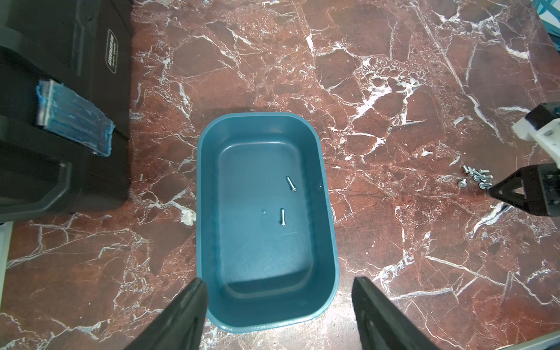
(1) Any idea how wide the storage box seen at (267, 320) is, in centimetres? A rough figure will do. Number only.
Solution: 17
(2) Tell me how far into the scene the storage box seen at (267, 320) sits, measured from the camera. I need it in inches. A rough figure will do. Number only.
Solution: 9
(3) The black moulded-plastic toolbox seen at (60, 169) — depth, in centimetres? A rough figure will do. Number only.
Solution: 18
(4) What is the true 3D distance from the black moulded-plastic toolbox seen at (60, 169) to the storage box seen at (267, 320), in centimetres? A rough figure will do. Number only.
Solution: 25
